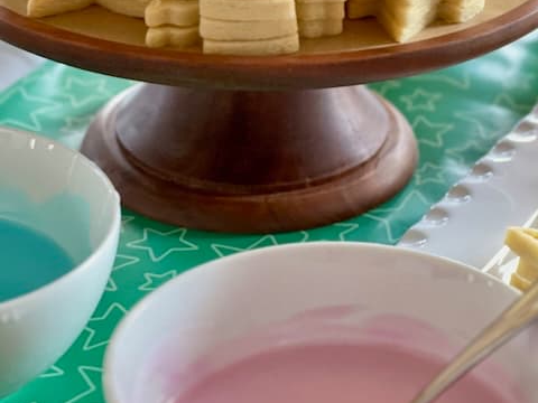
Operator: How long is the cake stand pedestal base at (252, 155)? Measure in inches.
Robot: Approx. 5.6 in.
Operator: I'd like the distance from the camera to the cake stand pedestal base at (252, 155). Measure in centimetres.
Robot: Approx. 93.8 cm.
